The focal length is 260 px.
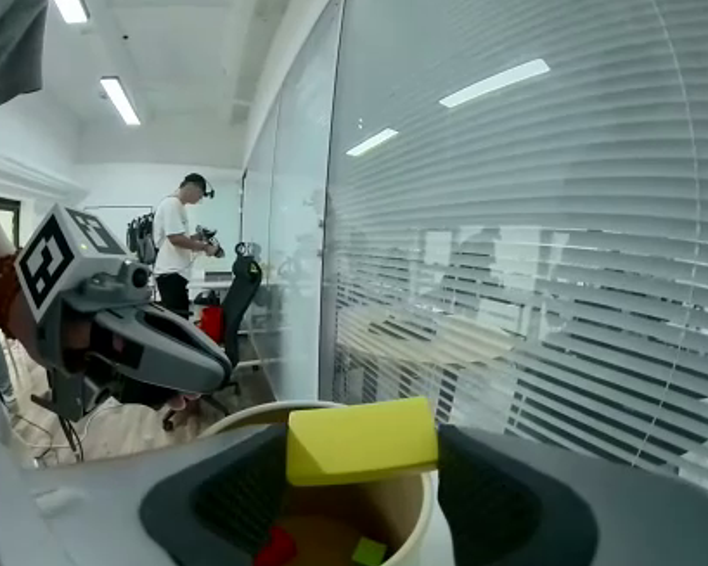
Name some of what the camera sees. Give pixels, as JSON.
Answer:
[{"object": "glass wall", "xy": [587, 255]}, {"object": "red block", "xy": [272, 553]}]

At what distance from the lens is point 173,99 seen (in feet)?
8.695

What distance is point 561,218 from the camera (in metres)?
0.313

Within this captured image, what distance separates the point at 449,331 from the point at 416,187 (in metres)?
0.318

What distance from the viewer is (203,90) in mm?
2640

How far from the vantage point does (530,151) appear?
342 millimetres

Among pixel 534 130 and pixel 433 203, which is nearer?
pixel 534 130

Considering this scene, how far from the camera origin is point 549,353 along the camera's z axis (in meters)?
0.322

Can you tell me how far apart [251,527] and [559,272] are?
1.408ft

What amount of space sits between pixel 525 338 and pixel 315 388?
34.31 inches

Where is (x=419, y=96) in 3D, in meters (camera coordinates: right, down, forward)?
(0.147, -0.432, 0.525)

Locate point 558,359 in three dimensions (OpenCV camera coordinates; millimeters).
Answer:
(294, 107, 309)

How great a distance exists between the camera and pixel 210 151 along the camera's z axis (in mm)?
3782

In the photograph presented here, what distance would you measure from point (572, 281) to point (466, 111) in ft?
1.183

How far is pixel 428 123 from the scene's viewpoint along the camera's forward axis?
513mm

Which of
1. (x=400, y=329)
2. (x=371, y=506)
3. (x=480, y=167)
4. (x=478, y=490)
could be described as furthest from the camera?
(x=400, y=329)

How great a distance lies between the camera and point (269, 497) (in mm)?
83

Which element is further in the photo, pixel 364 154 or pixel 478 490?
pixel 364 154
